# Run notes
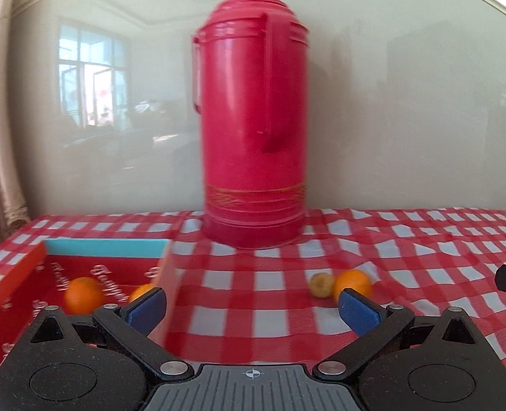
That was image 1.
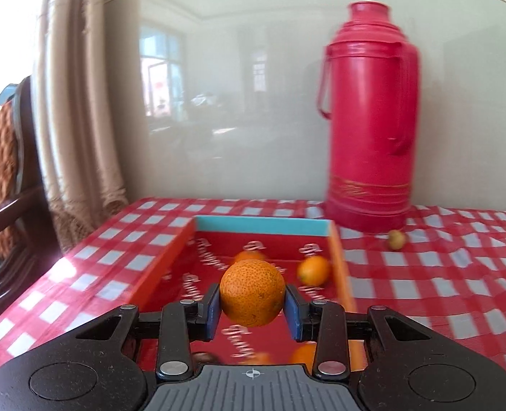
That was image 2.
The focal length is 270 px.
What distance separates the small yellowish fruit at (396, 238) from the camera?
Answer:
About 33.4 cm.
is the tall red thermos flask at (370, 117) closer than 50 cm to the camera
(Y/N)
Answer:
Y.
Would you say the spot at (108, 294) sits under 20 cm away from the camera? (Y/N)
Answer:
N.
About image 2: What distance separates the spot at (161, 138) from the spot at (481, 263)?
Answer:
approx 65.5 cm
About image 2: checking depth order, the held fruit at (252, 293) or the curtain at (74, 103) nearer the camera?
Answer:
The held fruit is nearer.
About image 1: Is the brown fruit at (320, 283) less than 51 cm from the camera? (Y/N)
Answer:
Y.
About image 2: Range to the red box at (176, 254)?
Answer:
Approximately 27.7 cm.
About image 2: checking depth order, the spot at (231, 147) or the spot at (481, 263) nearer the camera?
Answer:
Going with the spot at (481, 263).
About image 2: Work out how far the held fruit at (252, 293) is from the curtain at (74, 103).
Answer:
Roughly 59.5 cm.
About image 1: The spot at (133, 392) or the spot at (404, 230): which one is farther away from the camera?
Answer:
The spot at (404, 230) is the farther one.
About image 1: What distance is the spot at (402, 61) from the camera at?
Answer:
39.7 cm.
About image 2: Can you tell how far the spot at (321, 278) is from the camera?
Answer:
It's about 26.8 cm away.
